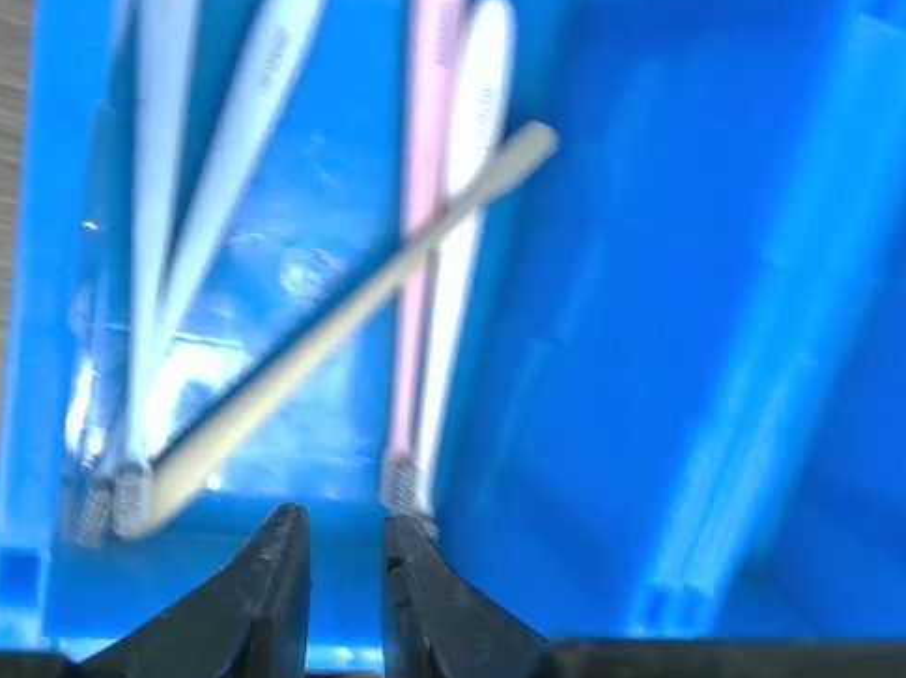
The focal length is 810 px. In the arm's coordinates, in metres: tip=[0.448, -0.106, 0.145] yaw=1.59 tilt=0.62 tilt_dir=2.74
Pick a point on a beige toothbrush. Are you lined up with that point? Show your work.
Beige toothbrush: at (208, 445)
Spot straight below the gripper: (246, 387)
Error right in the picture ≈ -0.013 m
Error up in the picture ≈ -0.018 m
Picture right, in the arm's axes = (cos(yaw), sin(yaw)) = (cos(1.59), sin(1.59)) = (-0.019, 1.000)
Picture up, in the arm's axes = (-sin(yaw), cos(yaw)) = (-1.000, -0.019)
Move = error right × picture right + error up × picture up = -0.013 × (-0.019, 1.000) + (-0.018) × (-1.000, -0.019) = (0.018, -0.013) m
New position = tip + move = (0.448, -0.106) + (0.018, -0.013) = (0.466, -0.119) m
Length of the move = √(0.018² + (-0.013)²) = 0.022 m
Lined up (within 0.02 m)? 0.022 ≥ 0.02, so no
